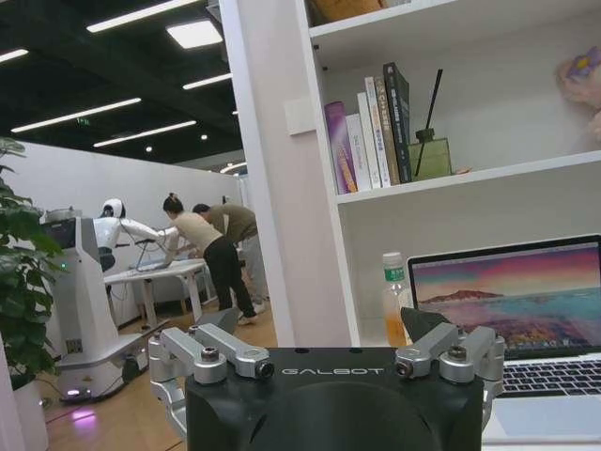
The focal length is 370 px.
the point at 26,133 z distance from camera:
6263 mm
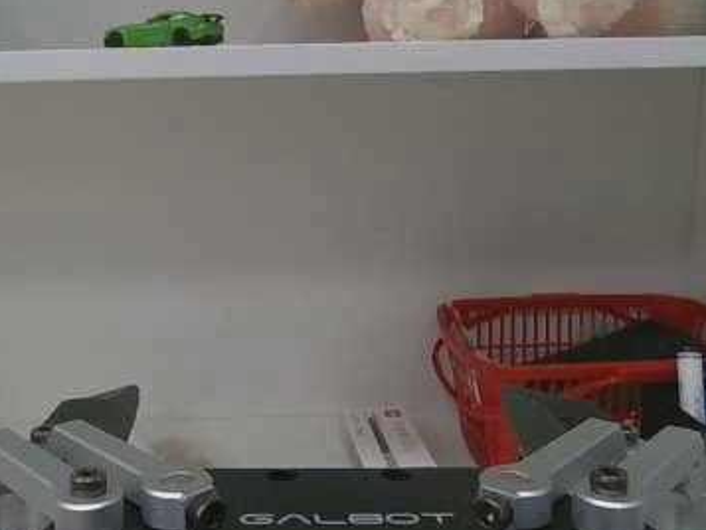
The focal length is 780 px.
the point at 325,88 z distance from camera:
693 mm
